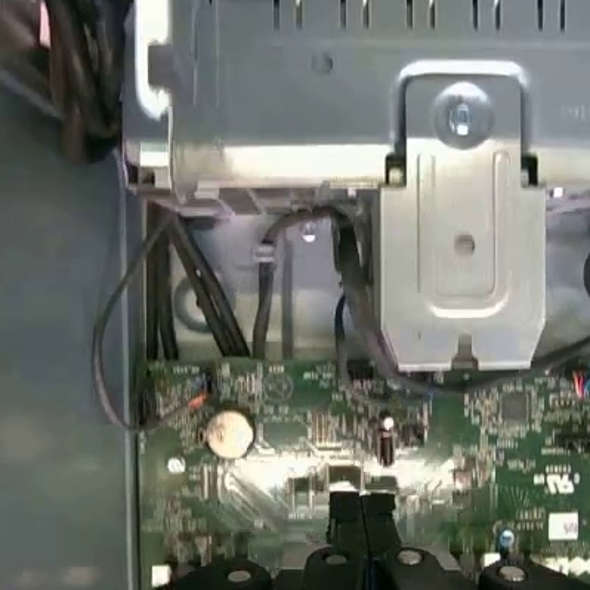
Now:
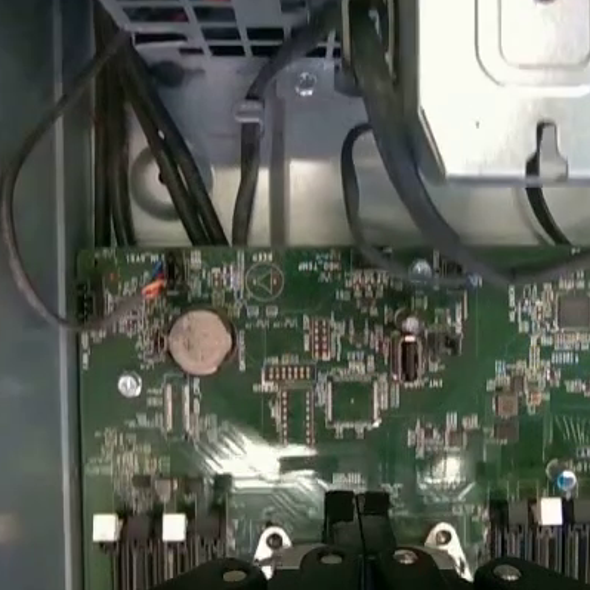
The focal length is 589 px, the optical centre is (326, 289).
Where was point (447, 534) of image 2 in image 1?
hidden
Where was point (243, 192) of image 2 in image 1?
[260, 313]
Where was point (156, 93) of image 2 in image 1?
[193, 239]
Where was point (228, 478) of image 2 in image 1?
[249, 534]
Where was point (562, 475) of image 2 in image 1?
[504, 534]
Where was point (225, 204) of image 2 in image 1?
[246, 319]
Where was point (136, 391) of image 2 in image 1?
[181, 469]
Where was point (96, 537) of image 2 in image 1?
[154, 583]
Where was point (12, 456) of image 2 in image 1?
[98, 529]
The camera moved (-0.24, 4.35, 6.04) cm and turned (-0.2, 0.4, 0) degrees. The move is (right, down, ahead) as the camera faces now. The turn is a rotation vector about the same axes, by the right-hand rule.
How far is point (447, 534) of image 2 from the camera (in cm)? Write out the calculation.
Match in image 1: hidden, so can't triangulate
Depth by eye ≈ 19.5 cm
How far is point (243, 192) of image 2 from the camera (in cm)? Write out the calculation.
Match in image 1: (260, 313)
Lens distortion: small
Without the rotation = (260, 313) rotated by (0.2, -0.4, 0) degrees = (256, 311)
Parallax in y = 311 − 192 = 119 px
Pixels from centre = 311 − 289 = 22 px
Depth = (focal length × move down − pixels from centre × move ahead) / parallax = (589 × 4.35 − 22 × 6.04) / 119 = (2562.15 − 132.88) / 119 = 2429.27 / 119 = 20.4 cm
